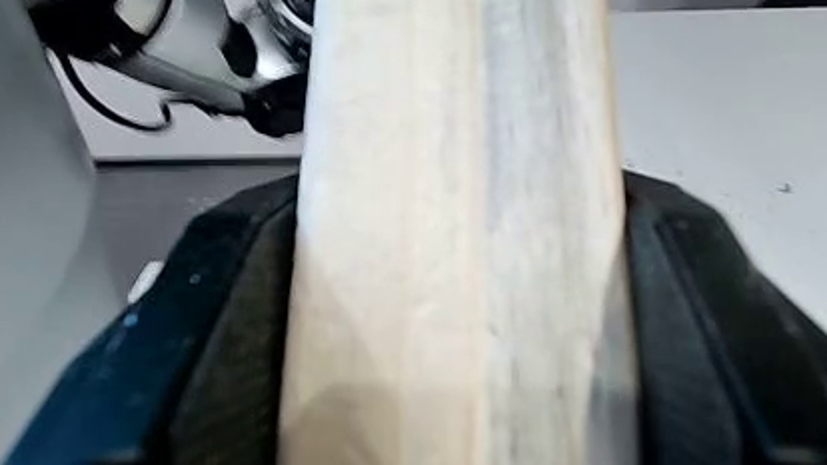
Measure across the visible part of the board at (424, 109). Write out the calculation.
Actual size ≈ 4.1 cm
Edge pixels: (308, 105), (614, 118)
Size in the image = √((614 − 308)² + (118 − 105)²) = 306 px
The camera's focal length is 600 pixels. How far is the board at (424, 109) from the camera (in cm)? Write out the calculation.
Depth = focal length × actual size / size in the image = 600 × 4.1 / 306 = 8.0 cm
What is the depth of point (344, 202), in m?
0.076
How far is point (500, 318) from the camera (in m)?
0.071
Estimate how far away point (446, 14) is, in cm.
8.6
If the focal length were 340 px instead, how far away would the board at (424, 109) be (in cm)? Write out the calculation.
Depth = focal length × actual size / size in the image = 340 × 4.1 / 306 = 4.6 cm
